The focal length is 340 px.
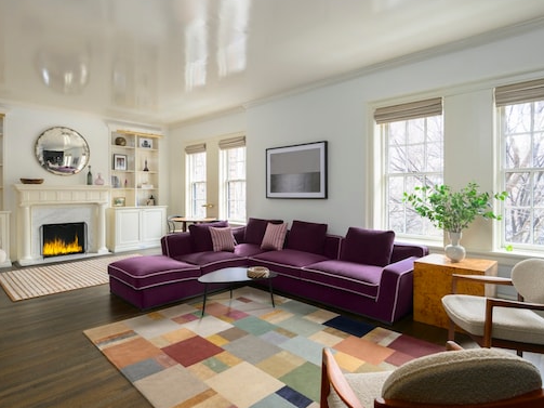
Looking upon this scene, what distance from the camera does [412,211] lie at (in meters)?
4.28

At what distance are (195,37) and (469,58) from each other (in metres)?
2.82

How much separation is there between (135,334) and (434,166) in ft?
11.9

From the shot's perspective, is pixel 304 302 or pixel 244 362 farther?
pixel 304 302

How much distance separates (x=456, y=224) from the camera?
343 centimetres

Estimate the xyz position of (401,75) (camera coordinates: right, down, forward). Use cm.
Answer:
(153, -152, 411)

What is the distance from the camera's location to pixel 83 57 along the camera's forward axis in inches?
150

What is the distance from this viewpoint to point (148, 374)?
2321 mm

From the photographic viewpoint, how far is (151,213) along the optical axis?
292 inches

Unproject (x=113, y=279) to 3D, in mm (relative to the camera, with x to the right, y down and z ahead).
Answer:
(-1900, 901, 4017)

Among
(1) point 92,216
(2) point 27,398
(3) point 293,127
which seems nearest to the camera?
(2) point 27,398

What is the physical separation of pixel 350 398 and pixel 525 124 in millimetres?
3513

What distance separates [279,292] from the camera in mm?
4278

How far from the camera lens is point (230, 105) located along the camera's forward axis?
6093 millimetres

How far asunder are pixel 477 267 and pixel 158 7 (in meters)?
3.52

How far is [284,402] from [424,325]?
182cm

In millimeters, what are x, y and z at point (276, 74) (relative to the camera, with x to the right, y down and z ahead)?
(50, -1710, 4492)

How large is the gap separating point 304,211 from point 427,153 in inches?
72.2

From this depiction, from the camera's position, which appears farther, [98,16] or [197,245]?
[197,245]

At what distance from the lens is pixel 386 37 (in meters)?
3.46

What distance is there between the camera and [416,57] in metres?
3.92

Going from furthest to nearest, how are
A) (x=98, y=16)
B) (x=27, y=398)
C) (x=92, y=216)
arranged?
1. (x=92, y=216)
2. (x=98, y=16)
3. (x=27, y=398)

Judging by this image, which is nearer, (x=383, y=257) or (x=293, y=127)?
(x=383, y=257)
